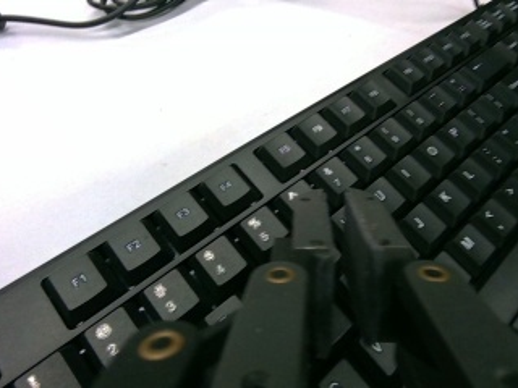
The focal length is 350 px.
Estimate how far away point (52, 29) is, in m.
0.191
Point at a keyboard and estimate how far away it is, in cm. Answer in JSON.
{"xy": [486, 131], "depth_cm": 17.4}
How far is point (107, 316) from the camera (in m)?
0.106
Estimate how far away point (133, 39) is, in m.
0.196
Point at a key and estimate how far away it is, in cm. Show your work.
Position in the image: (78, 288)
Edge pixels: (61, 265), (94, 311)
Size in pixels = √((94 − 61)² + (311 − 265)²) = 57 px
Real size ≈ 1.8 cm
Depth = focal length × real size ÷ size in pixels = 350 × 1.8 ÷ 57 = 11.1 cm
